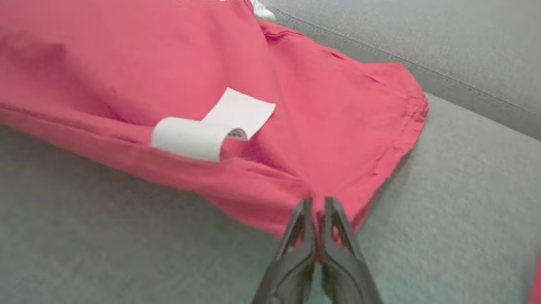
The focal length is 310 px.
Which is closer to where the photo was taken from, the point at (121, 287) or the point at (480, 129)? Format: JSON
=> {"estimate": "point at (121, 287)"}
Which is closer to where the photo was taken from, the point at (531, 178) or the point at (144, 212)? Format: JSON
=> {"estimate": "point at (144, 212)"}
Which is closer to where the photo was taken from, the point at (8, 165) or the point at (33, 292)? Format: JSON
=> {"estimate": "point at (33, 292)"}
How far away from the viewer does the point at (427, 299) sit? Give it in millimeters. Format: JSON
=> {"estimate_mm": 139}
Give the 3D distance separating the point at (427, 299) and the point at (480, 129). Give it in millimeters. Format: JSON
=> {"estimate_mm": 190}
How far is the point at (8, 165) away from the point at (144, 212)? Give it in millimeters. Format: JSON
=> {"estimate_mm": 85}
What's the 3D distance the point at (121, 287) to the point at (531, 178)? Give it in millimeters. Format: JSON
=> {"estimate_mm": 279}
